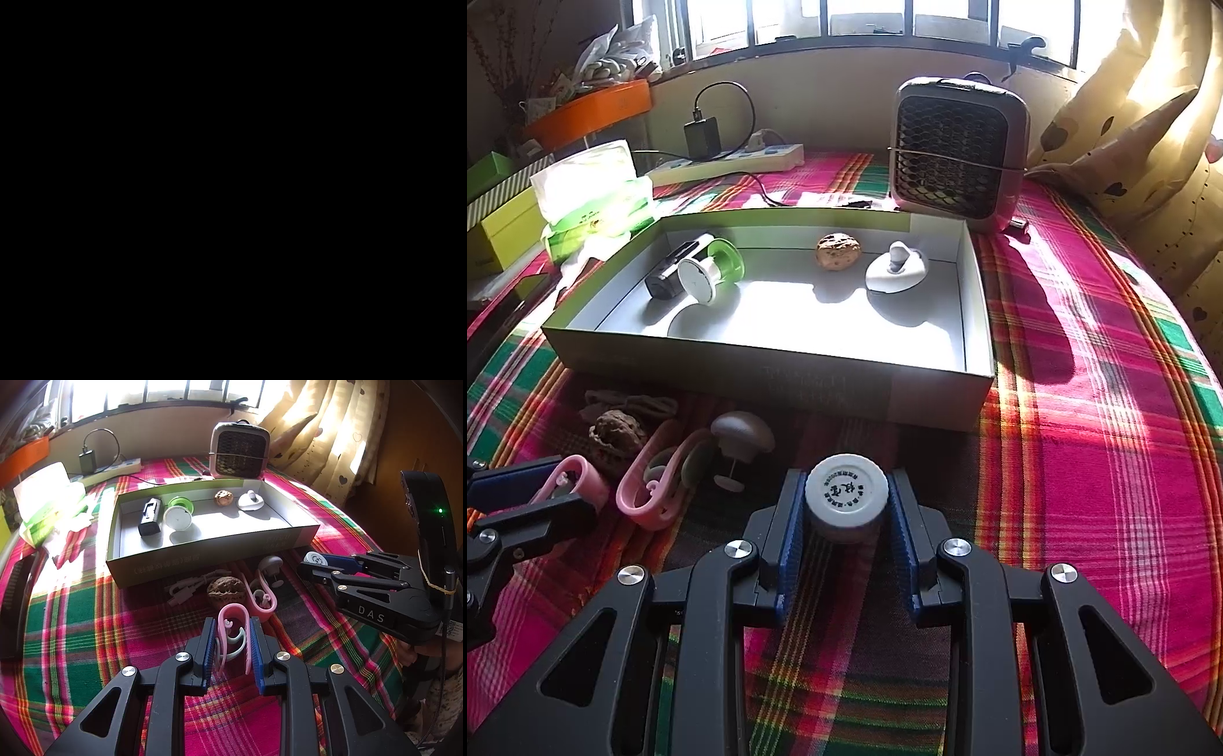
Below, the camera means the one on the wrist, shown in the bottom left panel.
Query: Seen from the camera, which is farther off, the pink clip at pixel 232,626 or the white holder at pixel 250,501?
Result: white holder
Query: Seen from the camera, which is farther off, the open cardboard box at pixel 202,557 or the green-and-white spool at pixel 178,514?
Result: green-and-white spool
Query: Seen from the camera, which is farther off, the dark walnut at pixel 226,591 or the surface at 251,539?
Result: surface at 251,539
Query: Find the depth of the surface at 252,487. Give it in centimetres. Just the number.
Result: 28.3
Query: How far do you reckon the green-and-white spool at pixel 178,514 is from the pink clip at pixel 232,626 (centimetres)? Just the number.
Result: 14.0
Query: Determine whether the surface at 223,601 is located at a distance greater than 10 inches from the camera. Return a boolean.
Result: false
